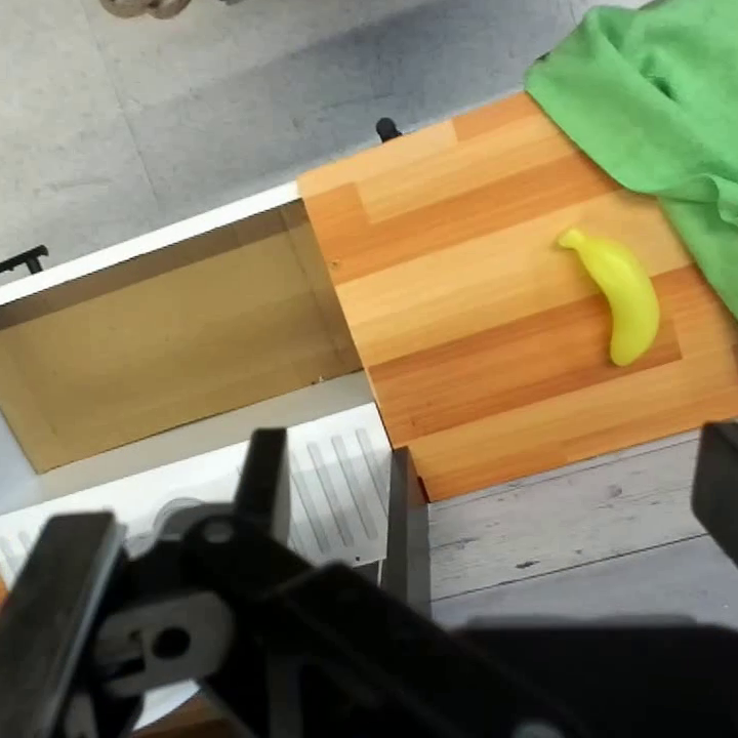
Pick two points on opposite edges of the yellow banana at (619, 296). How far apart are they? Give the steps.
Real span ≈ 8.4 cm
Opposite edges: (591, 235), (645, 352)
Apparent span = √((645 - 591)² + (352 - 235)²) = 129 px
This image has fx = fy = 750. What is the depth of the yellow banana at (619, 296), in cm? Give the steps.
Depth = focal length × real span / apparent span = 750 × 8.4 / 129 = 48.8 cm
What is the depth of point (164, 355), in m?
0.625
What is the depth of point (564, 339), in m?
0.496
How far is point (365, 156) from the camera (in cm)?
47.4
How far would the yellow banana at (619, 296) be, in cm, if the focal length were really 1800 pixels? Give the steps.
Depth = focal length × real span / apparent span = 1800 × 8.4 / 129 = 117.2 cm
